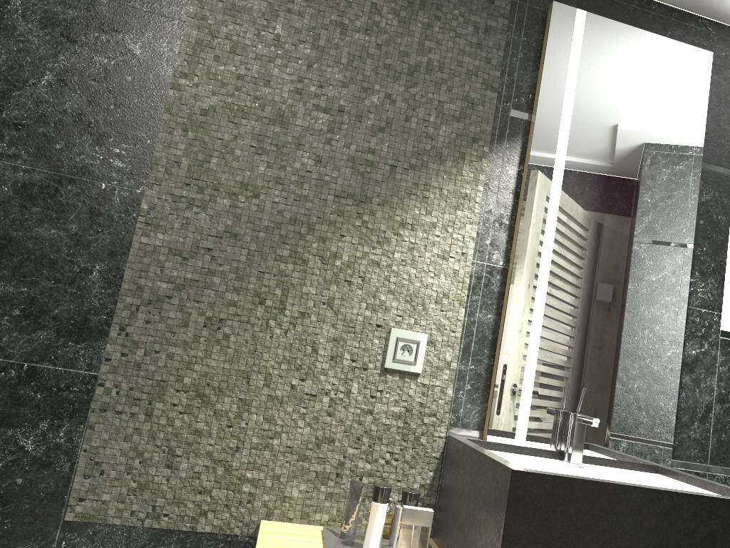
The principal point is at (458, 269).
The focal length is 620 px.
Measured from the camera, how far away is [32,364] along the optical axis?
69.0 inches

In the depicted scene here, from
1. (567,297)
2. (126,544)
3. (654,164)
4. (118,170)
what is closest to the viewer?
(126,544)

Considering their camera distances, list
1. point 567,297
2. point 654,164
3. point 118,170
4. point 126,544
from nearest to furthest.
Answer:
point 126,544
point 118,170
point 567,297
point 654,164

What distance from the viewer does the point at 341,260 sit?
6.57 feet

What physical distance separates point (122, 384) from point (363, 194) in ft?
2.99

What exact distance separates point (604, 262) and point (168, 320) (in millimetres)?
1427

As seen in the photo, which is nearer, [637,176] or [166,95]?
[166,95]

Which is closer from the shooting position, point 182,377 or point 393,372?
point 182,377

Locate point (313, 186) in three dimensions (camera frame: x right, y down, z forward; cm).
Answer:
(-47, -27, 201)

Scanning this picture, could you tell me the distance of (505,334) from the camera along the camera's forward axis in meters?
2.07

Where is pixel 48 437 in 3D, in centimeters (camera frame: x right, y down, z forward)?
(-114, 47, 174)

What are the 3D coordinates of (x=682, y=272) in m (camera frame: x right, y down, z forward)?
(0.82, 0.01, 2.27)

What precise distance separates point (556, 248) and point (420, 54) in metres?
0.82

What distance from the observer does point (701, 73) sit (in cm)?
240

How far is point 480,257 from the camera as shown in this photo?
2127 mm

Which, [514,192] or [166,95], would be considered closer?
[166,95]

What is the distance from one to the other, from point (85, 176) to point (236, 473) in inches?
38.8

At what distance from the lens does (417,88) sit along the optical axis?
7.04ft

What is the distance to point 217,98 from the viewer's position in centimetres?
197

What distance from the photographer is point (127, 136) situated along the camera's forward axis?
189 cm

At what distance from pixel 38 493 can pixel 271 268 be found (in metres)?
0.88

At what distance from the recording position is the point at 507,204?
218cm

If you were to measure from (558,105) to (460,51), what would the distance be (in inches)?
15.6
